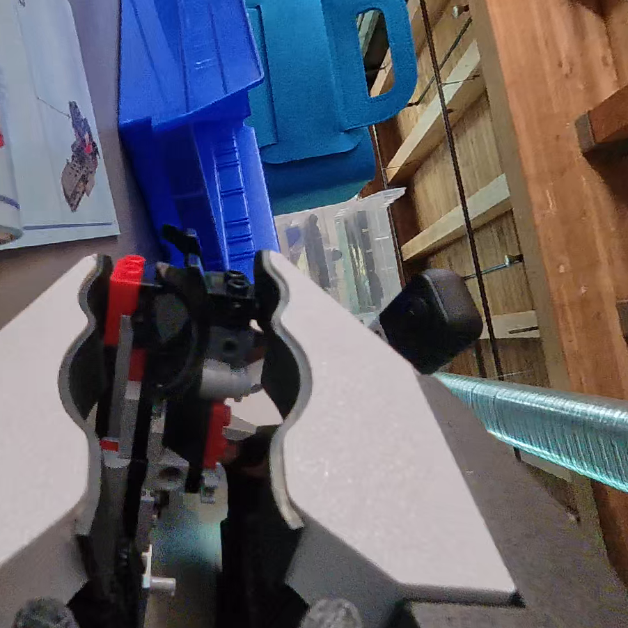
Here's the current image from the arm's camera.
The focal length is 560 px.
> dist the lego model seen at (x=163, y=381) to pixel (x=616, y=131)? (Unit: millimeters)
~4260 millimeters
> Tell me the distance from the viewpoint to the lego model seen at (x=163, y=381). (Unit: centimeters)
Maybe 12.4 centimeters.
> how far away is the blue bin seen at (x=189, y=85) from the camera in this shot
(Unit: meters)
Approximately 0.375 meters.
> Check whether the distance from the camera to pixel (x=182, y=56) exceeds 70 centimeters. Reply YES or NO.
NO
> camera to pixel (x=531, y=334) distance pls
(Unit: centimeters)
About 530.2 centimeters from the camera.
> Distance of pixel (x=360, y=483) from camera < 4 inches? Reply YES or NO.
YES
